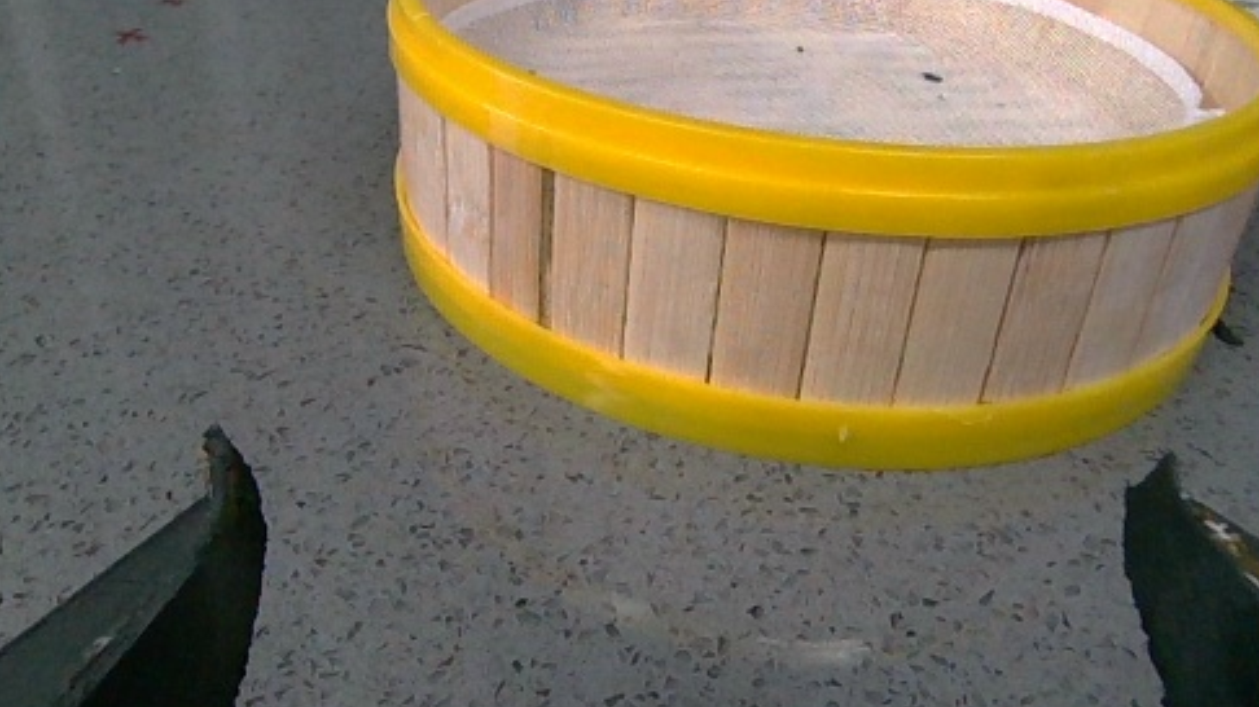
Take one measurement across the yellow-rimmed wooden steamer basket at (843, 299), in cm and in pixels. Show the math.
Physical size ≈ 17.6 cm
Edge pixels: (402, 123), (1236, 238)
Apparent size = √((1236 − 402)² + (238 − 123)²) = 842 px
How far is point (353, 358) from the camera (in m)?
0.228
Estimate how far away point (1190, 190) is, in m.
0.186
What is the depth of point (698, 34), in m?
0.340
